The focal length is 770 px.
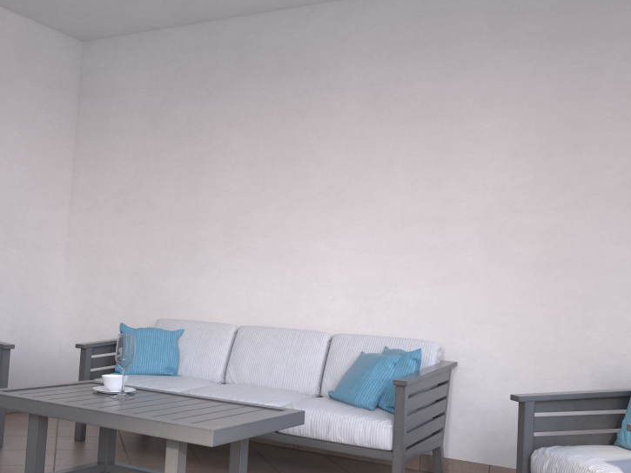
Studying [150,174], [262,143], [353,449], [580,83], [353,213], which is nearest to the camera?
[353,449]

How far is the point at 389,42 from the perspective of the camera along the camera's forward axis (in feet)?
15.9

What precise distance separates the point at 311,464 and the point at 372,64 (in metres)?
2.47

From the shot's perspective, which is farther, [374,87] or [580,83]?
[374,87]

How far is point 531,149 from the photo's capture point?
440cm

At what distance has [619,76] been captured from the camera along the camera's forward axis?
423 cm

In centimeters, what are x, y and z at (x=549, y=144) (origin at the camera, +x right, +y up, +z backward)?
(129, 51, -436)

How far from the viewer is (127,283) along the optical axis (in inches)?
222

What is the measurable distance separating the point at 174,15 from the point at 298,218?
5.71 ft

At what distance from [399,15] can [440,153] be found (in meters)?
0.93

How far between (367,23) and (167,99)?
161 cm

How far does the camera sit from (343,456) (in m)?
4.73

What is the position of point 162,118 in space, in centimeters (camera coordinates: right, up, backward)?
(-113, 87, -563)

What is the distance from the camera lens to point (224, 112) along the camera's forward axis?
5.38 meters

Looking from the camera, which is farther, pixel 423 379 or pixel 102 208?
pixel 102 208

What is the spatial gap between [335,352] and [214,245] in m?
1.27

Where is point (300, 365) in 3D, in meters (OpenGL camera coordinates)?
(-0.09, -0.77, -4.60)

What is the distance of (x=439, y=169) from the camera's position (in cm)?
463

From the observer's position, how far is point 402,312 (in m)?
4.65

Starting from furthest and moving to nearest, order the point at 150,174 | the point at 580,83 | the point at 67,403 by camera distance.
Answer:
the point at 150,174 > the point at 580,83 > the point at 67,403

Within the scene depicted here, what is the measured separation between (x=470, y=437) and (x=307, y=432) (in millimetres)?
1019

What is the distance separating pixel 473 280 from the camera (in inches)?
176

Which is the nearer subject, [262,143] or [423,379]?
[423,379]
